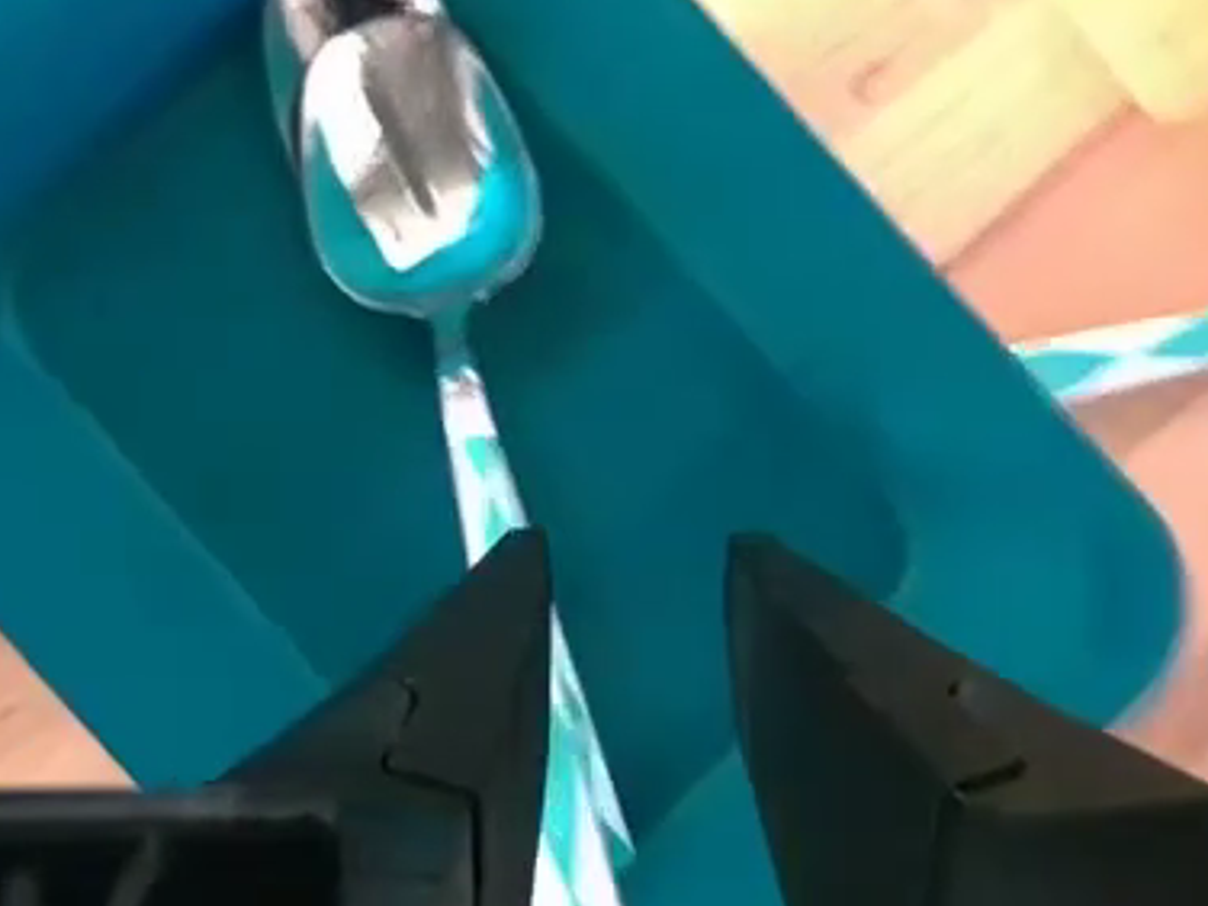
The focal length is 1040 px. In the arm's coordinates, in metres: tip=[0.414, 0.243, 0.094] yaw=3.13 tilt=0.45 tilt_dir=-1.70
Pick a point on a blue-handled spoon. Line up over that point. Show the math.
Blue-handled spoon: at (409, 159)
Where the gripper would land: (573, 539)
Gap right in the picture ≈ -0.030 m
Gap up in the picture ≈ 0.066 m
Picture right, in the arm's axes = (cos(yaw), sin(yaw)) = (cos(3.13), sin(3.13)) = (-1.000, 0.012)
Picture up, in the arm's axes = (-sin(yaw), cos(yaw)) = (-0.012, -1.000)
Move = gap right * picture right + gap up * picture up = -0.030 * (-1.000, 0.012) + 0.066 * (-0.012, -1.000) = (0.029, -0.066) m
Target = tip + move = (0.414, 0.243) + (0.029, -0.066) = (0.443, 0.177) m
Length of the move = sqrt(0.029^2 + (-0.066)^2) = 0.072 m
Lined up to begin with (within 0.02 m)? 0.072 >= 0.02, so no
